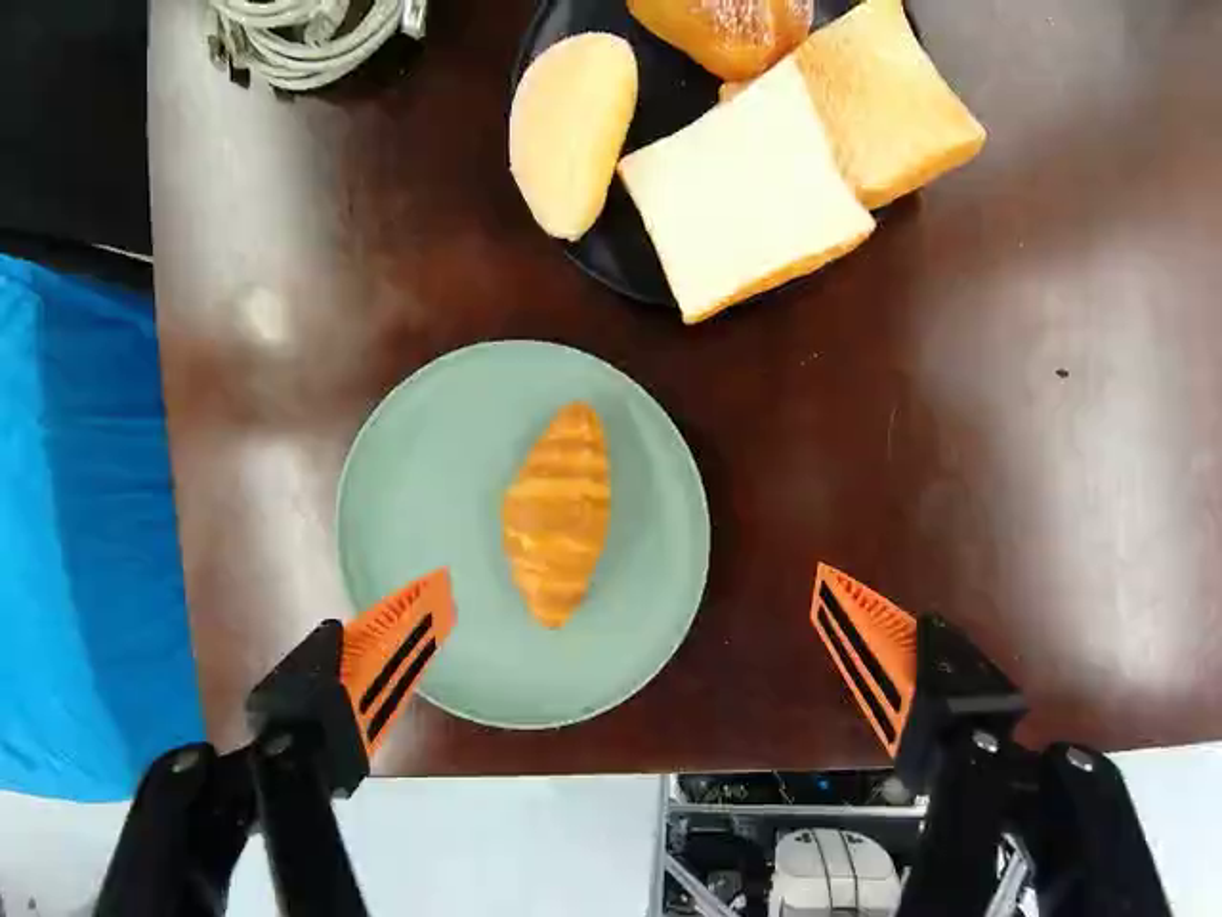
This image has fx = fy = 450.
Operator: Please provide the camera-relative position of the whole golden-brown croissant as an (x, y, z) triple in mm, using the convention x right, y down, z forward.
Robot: (-41, 12, 268)
